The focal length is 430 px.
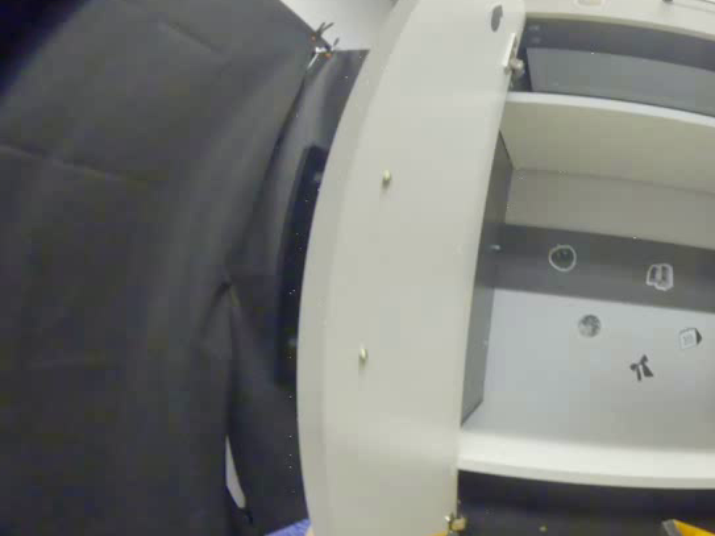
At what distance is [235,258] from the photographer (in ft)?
3.503

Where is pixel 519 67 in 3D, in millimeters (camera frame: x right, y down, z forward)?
(165, -286, 442)

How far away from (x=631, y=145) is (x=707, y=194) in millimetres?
232

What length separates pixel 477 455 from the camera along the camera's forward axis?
41.3 centimetres

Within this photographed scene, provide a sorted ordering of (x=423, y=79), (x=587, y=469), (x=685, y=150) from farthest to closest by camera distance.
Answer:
(x=685, y=150)
(x=587, y=469)
(x=423, y=79)

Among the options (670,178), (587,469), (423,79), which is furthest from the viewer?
(670,178)

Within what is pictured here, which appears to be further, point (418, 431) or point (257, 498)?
point (257, 498)

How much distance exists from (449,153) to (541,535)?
59.9cm

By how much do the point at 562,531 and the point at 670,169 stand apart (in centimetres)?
67.5

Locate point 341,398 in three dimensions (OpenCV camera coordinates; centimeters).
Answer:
(-1.1, 7.0, 19.9)

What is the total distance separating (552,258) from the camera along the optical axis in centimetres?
64.6

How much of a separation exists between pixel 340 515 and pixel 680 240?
0.687 metres

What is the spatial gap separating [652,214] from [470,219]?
16.95 inches

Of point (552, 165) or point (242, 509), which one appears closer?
point (552, 165)

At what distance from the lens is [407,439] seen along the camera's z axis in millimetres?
273

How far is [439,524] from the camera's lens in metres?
0.329

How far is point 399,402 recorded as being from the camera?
0.260 meters

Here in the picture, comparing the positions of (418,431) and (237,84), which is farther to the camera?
(237,84)

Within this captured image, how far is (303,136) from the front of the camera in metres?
1.160

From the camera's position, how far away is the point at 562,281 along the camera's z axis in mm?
634

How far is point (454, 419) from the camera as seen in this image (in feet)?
1.248

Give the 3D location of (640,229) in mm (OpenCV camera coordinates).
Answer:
(459, -87, 584)

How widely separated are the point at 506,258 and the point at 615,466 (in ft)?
1.426
